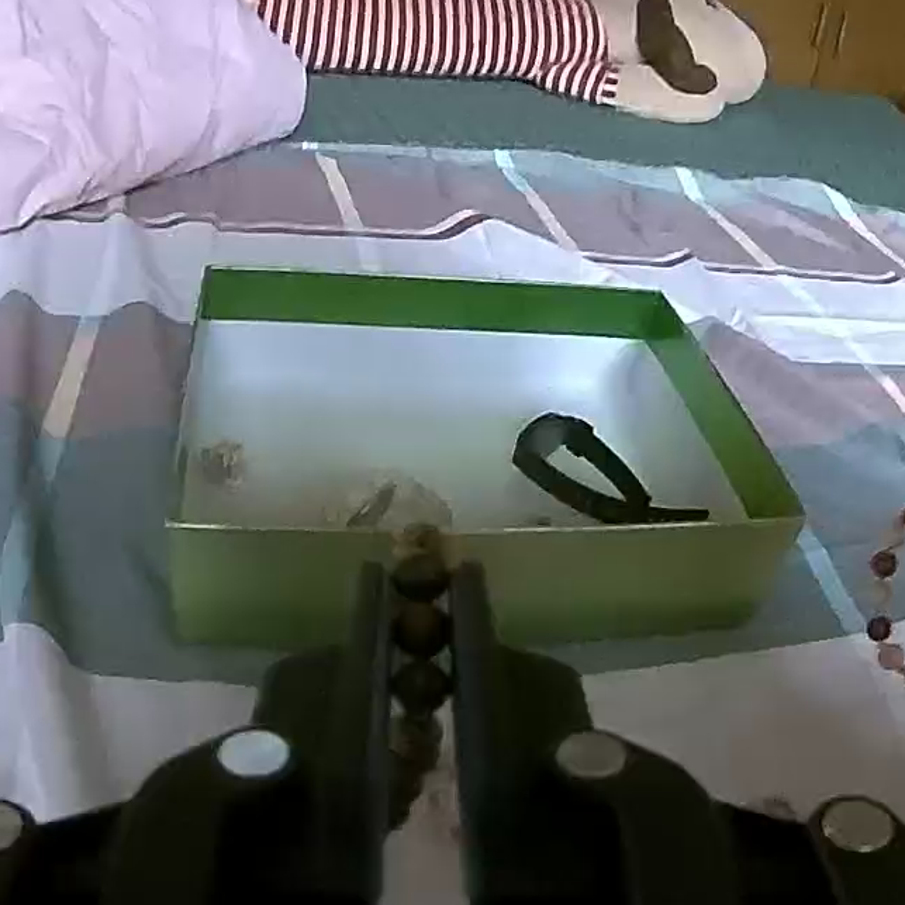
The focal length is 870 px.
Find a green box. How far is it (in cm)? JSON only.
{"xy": [315, 379], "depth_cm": 50.8}
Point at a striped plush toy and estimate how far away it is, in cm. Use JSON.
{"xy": [628, 35], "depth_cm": 113.8}
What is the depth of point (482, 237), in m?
0.693
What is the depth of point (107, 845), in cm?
7.1
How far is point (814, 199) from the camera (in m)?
0.916
